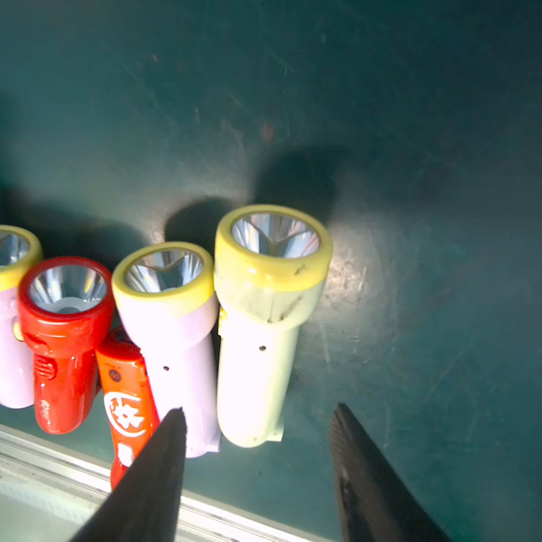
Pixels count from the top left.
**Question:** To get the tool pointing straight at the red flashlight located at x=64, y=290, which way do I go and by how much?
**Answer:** 10.3 centimeters left, then 0.3 centimeters up.

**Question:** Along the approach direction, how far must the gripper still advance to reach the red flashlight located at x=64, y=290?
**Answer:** 7.6 centimeters.

